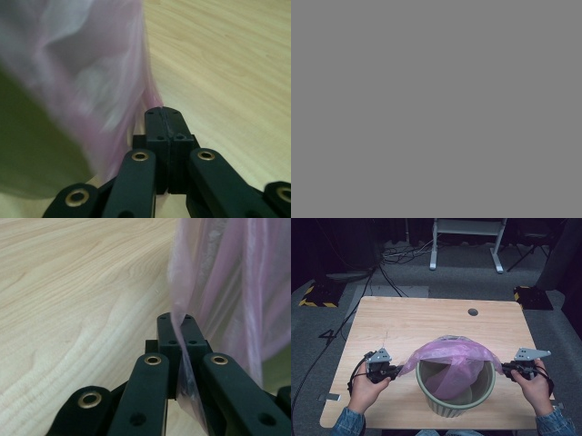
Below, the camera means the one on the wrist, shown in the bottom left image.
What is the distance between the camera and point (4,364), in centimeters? 17.5 centimeters.
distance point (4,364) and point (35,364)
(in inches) 1.0 inches.
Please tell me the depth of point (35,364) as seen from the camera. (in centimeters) 17.9 centimeters.
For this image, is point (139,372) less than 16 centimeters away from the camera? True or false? True.
